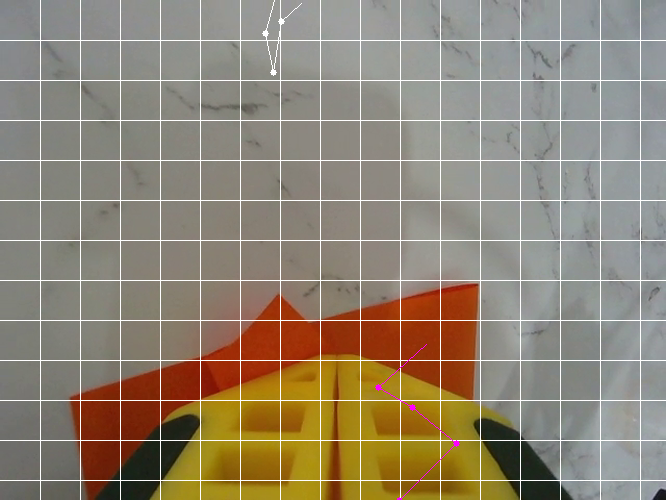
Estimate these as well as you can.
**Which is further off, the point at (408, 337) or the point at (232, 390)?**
The point at (408, 337)

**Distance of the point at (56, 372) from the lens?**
6.3 cm

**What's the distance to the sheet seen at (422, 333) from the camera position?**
10.9 cm

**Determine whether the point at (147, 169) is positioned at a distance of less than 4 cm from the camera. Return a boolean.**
False

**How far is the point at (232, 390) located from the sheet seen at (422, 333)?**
5.6 cm

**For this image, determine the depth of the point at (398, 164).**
9.9 cm

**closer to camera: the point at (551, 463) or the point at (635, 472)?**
The point at (551, 463)

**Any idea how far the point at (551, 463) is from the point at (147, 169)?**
18.6 cm

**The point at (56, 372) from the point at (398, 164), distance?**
8.0 cm

